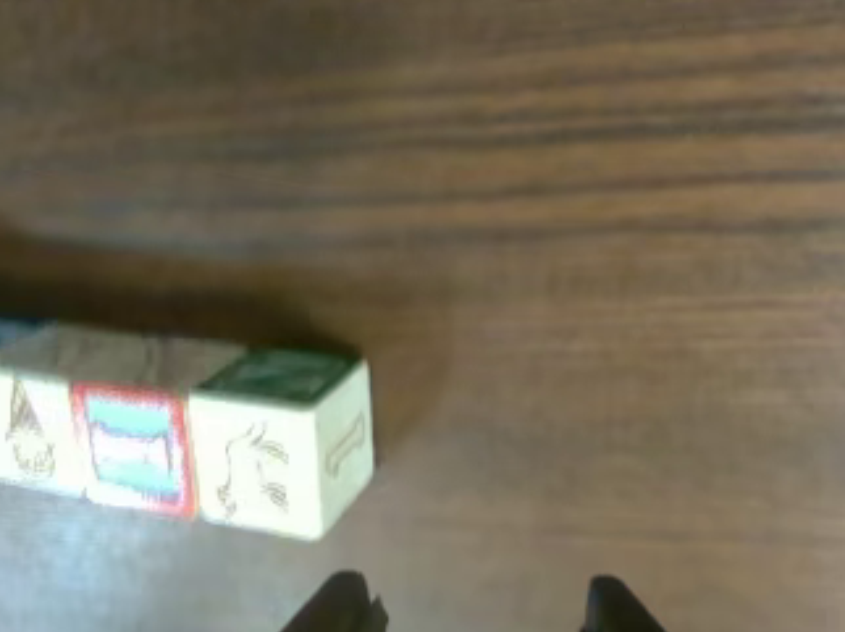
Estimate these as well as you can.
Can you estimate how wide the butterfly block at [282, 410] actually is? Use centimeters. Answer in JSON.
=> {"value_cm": 4.0}
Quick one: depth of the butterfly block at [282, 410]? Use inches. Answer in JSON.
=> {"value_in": 6.8}
